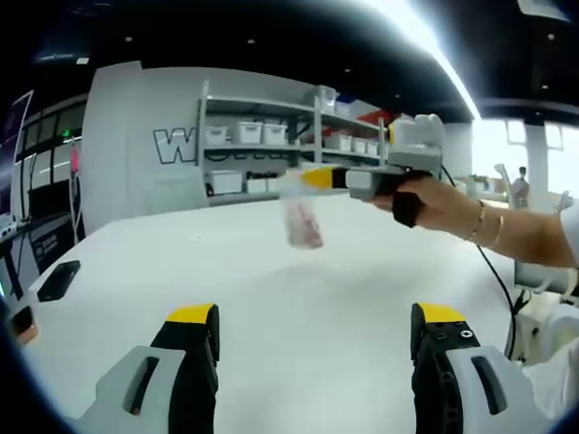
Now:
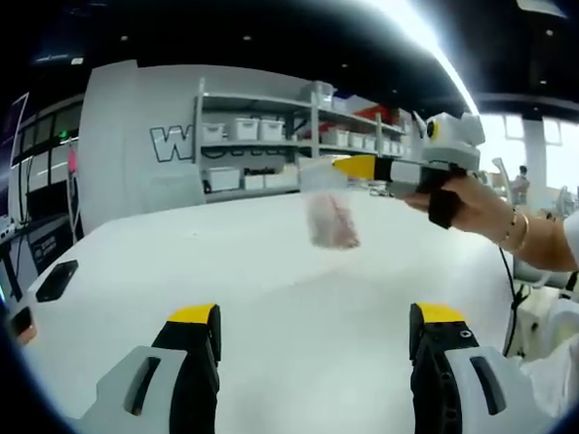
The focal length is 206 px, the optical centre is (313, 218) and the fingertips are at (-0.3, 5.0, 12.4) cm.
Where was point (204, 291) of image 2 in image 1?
[204, 291]
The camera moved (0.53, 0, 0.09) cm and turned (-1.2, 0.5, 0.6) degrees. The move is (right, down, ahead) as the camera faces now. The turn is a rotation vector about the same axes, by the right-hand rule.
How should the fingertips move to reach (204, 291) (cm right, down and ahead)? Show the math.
In image 1: (204, 291)
Lens distortion: too large to triangulate
Estimated depth ≈ 24.7 cm
Right of the camera ≈ -15.3 cm
Down from the camera ≈ 10.2 cm
From the fingertips = (right, down, depth) − fingertips = (-15.3, 10.2, 24.7) − (-0.3, 5.0, 12.4) = (-15.0, 5.2, 12.3) cm
Between the fingers? no
